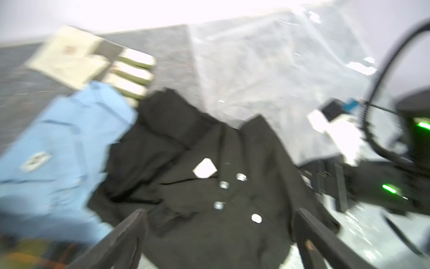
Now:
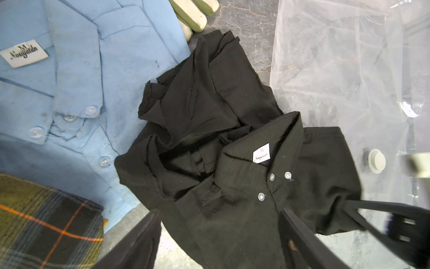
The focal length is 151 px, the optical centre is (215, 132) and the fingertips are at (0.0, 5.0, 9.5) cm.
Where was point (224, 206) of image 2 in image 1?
[177, 223]
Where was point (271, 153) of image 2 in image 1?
[216, 164]
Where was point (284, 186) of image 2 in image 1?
[242, 187]
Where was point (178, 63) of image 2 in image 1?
[130, 125]
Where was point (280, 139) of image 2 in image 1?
[217, 150]
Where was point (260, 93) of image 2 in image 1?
[199, 119]
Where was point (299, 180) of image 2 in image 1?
[251, 177]
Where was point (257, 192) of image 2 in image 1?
[212, 202]
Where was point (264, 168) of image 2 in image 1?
[213, 179]
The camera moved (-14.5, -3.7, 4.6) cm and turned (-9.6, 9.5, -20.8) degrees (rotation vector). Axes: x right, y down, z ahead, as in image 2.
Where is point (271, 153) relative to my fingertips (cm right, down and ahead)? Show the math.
Match in image 1: (216, 164)
Lens distortion: small
With the camera's turn undone = (216, 164) rotated by (9.6, -9.5, 20.8) degrees = (185, 133)
Disparity in x = 185 - 271 = -86 px
Pixels from centre = 185 - 215 = -30 px
Depth = (focal length × move right - pixels from centre × move ahead) / disparity = (151 × (-14.5) - (-30) × 4.6) / (-86) = (-2189.5 - (-138)) / (-86) = -2051.5 / (-86) = 23.9 cm
Right of the camera ≈ 8.9 cm
Down from the camera ≈ 3.1 cm
Offset = (right, down, depth) - fingertips = (8.9, 3.1, 23.9) - (0.0, 5.0, 9.5) = (8.9, -1.9, 14.4) cm
Between the fingers? no
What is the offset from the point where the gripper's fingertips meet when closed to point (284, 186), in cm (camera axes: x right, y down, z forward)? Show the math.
Match in image 1: (242, 187)
Lens distortion: small
With the camera's turn undone = (242, 187) rotated by (9.6, -9.5, 20.8) degrees = (201, 161)
Disparity in x = 201 - 284 = -83 px
Pixels from centre = 201 - 215 = -14 px
Depth = (focal length × move right - pixels from centre × move ahead) / disparity = (151 × (-14.5) - (-14) × 4.6) / (-83) = (-2189.5 - (-64.4)) / (-83) = -2125.1 / (-83) = 25.6 cm
Right of the camera ≈ 11.8 cm
Down from the camera ≈ 8.6 cm
Offset = (right, down, depth) - fingertips = (11.8, 8.6, 25.6) - (0.0, 5.0, 9.5) = (11.8, 3.6, 16.1) cm
Between the fingers? no
